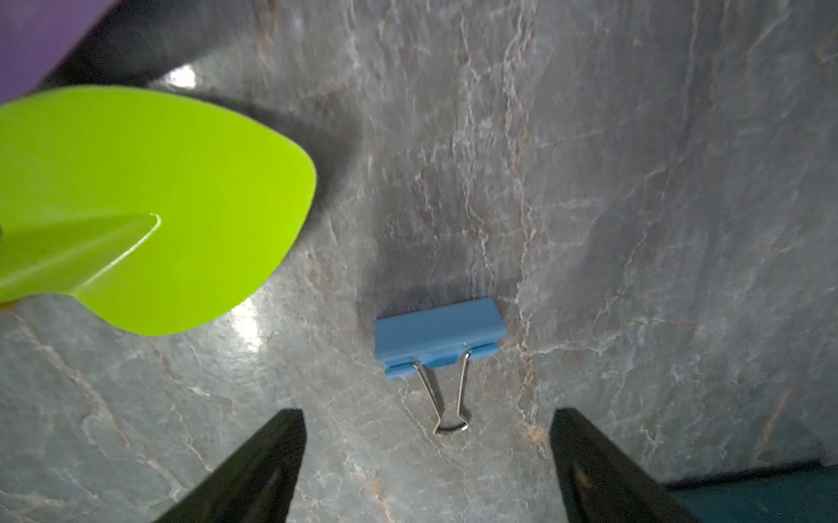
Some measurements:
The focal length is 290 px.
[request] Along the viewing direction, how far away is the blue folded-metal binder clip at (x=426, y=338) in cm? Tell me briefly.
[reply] It's roughly 11 cm from the lens.
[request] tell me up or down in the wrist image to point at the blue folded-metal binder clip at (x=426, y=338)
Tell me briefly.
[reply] Up, in the image.
